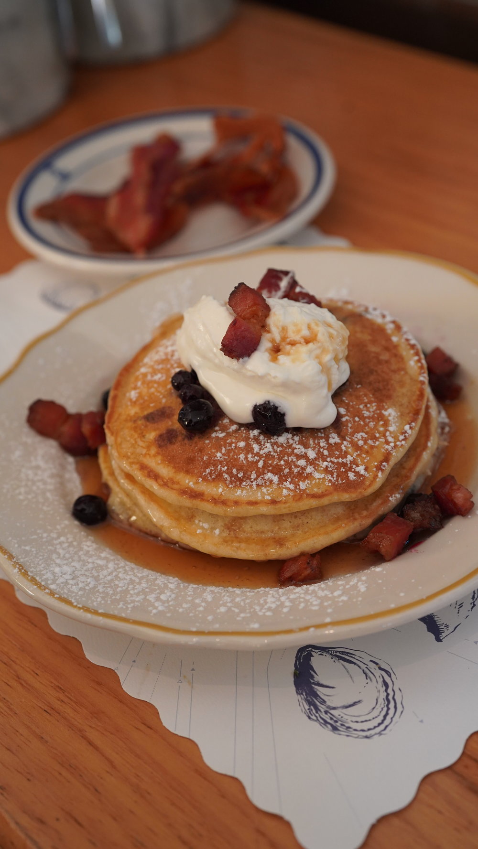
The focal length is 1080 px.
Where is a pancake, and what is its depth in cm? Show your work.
Pixel: (269, 526)
Edge pixels: (119, 519), (432, 468)
Size in the image = √((432 − 119)² + (519 − 468)²) = 317 px
Physical size ≈ 11.8 cm
Depth = focal length × physical size ÷ size in the image = 1080 × 11.8 ÷ 317 = 40.2 cm
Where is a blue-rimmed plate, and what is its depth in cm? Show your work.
Pixel: (112, 166)
Edge pixels: (10, 205), (333, 179)
Size in the image = √((333 − 10)² + (205 − 179)²) = 324 px
Physical size ≈ 18.0 cm
Depth = focal length × physical size ÷ size in the image = 1080 × 18.0 ÷ 324 = 60.0 cm
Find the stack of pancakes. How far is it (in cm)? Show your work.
Pixel: (267, 468)
Edge pixels: (107, 481), (438, 418)
Size in the image = √((438 − 107)² + (481 − 418)²) = 337 px
Physical size ≈ 12.6 cm
Depth = focal length × physical size ÷ size in the image = 1080 × 12.6 ÷ 337 = 40.4 cm
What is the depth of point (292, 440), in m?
0.40
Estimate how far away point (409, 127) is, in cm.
64.8
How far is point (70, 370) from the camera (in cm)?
46.8
